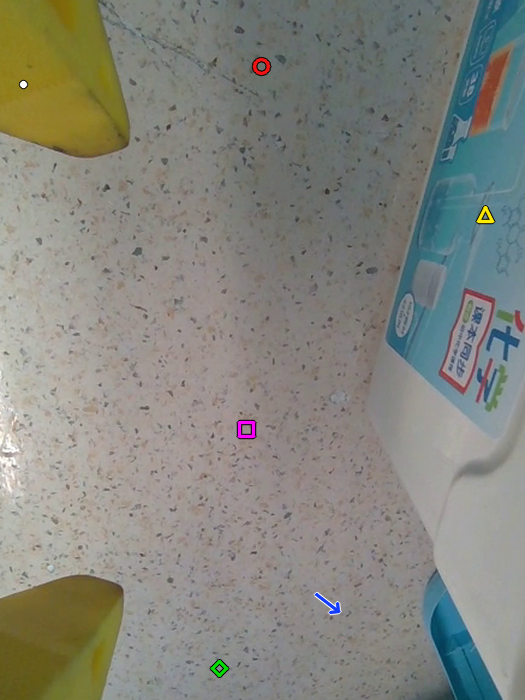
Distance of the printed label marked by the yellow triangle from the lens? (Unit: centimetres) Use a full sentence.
From where the picture was taken, the printed label marked by the yellow triangle is about 14.1 centimeters away.
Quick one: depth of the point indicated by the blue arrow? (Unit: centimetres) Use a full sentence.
The photo places the point indicated by the blue arrow at a depth of 27.6 centimeters.
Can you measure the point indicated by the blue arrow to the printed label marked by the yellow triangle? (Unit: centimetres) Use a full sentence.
The point indicated by the blue arrow and the printed label marked by the yellow triangle are 24.1 centimeters apart.
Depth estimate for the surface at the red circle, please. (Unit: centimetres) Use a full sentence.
The distance between the camera and the surface at the red circle comes out to 18.6 centimeters.
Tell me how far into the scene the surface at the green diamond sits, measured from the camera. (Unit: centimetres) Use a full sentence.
From the lens, the surface at the green diamond is about 27.8 centimeters away.
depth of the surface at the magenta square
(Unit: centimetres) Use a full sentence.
The distance between the camera and the surface at the magenta square comes out to 23.3 centimeters.
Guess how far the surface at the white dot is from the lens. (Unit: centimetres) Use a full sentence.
From the viewpoint of this photo, the surface at the white dot is 7.4 centimeters away.
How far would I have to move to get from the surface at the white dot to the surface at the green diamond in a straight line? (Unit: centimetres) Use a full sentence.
The estimated distance from the surface at the green diamond to the surface at the white dot is 31.1 centimeters.
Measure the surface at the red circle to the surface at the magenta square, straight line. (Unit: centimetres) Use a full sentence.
The surface at the red circle and the surface at the magenta square are 15.9 centimeters apart.
